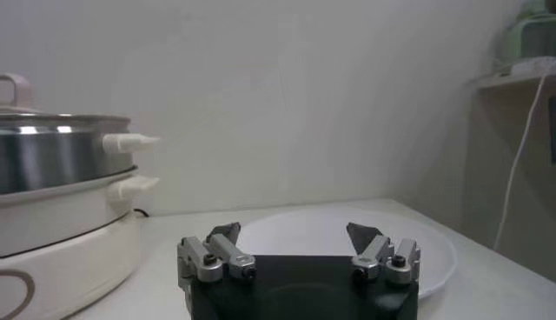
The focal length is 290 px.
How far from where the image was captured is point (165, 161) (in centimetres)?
68.5

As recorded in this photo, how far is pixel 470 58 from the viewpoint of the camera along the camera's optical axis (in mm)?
704

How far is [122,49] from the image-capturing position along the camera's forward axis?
652 millimetres

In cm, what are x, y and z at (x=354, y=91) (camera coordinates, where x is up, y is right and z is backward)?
(16.9, 17.8, -69.4)

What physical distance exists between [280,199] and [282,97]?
0.250 m

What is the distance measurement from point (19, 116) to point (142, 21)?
478mm

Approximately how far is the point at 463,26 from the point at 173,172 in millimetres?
797

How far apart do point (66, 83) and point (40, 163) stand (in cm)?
48.7

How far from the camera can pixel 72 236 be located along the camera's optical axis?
30.9 cm

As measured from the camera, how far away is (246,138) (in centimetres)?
69.2

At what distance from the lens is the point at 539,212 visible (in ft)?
2.415

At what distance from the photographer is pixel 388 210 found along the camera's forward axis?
627 millimetres

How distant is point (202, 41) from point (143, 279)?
1.706ft

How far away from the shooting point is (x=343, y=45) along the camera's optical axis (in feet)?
2.233

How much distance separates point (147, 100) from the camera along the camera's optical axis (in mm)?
667

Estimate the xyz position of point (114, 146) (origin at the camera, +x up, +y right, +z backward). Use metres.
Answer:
(0.018, -0.200, -0.338)

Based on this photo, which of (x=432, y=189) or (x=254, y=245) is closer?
(x=254, y=245)

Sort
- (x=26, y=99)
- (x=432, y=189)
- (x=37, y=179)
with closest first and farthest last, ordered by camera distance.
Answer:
(x=37, y=179), (x=26, y=99), (x=432, y=189)

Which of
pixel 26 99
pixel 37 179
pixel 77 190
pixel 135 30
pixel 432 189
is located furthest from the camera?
pixel 432 189

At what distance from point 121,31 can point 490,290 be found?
818 mm

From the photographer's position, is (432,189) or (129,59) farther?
(432,189)

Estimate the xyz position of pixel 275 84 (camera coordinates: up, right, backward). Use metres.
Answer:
(0.183, -0.013, -0.681)

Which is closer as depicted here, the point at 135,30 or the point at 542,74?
the point at 542,74
